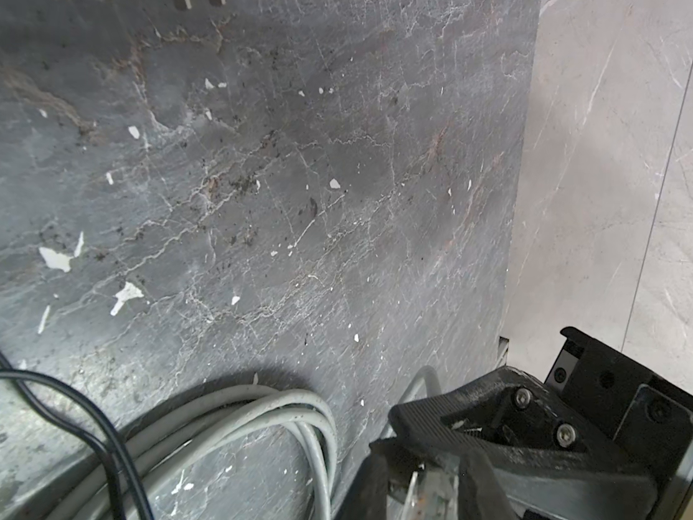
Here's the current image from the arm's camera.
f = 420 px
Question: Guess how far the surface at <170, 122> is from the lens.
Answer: 15.7 centimeters.

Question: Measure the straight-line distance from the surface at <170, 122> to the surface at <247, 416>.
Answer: 12.9 centimeters.

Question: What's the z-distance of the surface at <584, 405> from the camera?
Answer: 15.1 centimeters.

